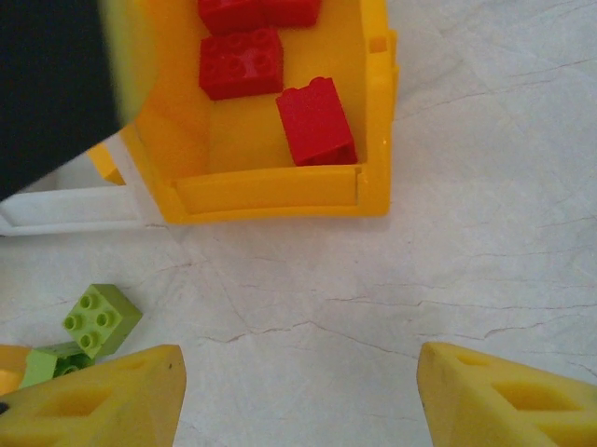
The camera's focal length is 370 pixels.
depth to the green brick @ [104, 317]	21.5 cm.
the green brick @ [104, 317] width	3.5 cm.
